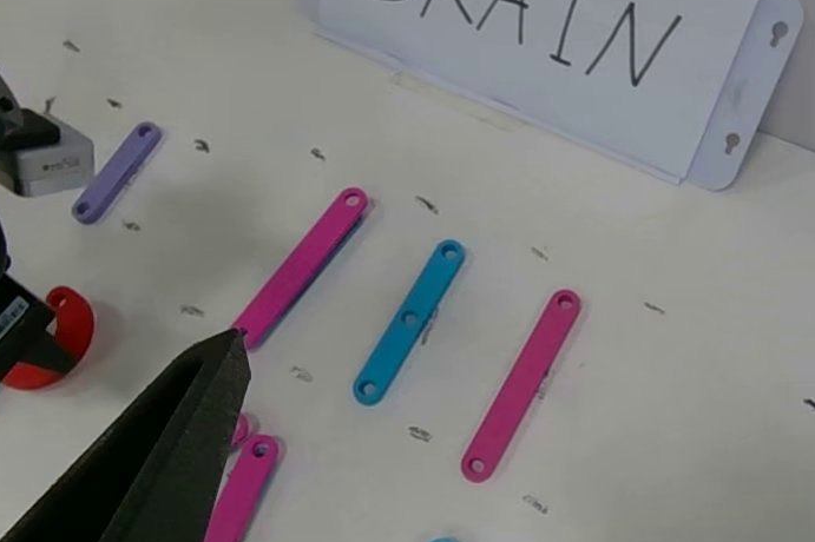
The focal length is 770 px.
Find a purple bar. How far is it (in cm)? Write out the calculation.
Position in the image: (118, 172)
Edge pixels: (80, 221), (155, 123)
Size in pixels = √((155 − 80)² + (221 − 123)²) = 123 px
Actual size ≈ 8.8 cm
Distance = focal length × actual size ÷ size in pixels = 770 × 8.8 ÷ 123 = 55.1 cm
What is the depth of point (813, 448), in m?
0.421
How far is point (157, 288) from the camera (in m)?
0.493
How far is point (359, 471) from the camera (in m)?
0.435
